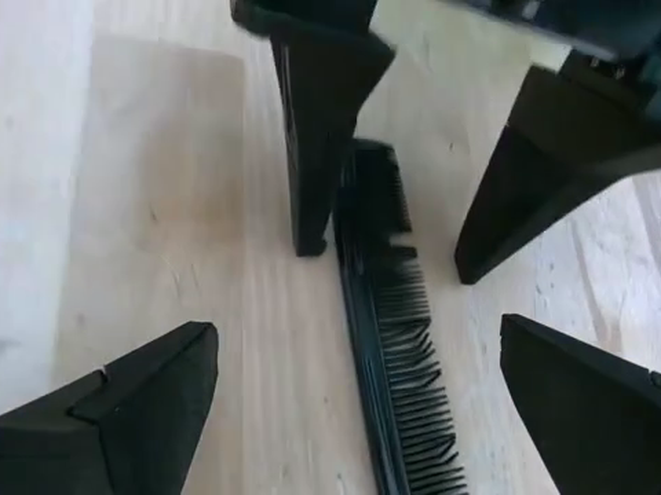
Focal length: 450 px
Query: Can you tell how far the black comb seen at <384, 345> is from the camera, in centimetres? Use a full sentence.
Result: The camera sees the black comb seen at <384, 345> at a depth of 14.7 cm.
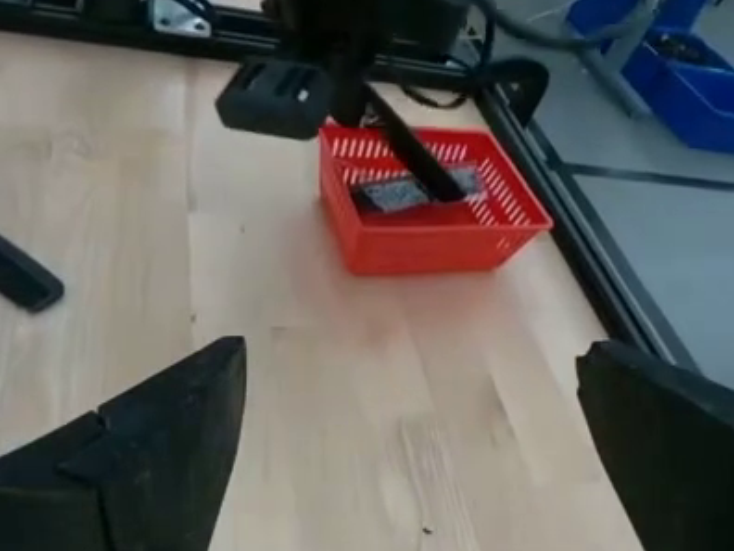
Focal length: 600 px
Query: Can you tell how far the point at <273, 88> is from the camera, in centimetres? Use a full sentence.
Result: The camera sees the point at <273, 88> at a depth of 28.6 cm.
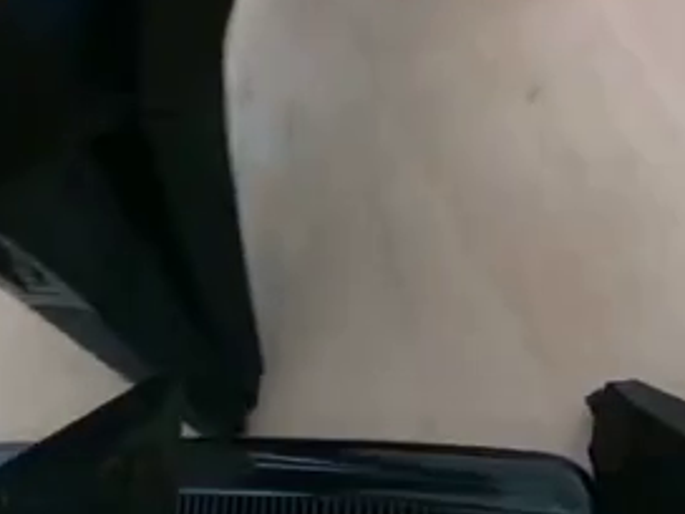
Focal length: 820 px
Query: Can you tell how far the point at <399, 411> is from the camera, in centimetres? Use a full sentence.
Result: The camera sees the point at <399, 411> at a depth of 11.2 cm.
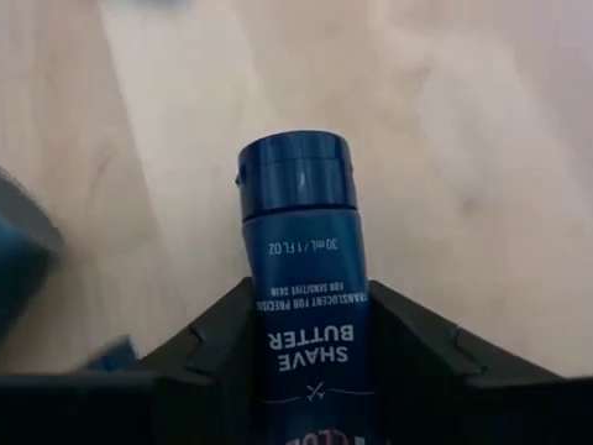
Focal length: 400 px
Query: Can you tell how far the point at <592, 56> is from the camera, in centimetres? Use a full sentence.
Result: The camera sees the point at <592, 56> at a depth of 16.6 cm.
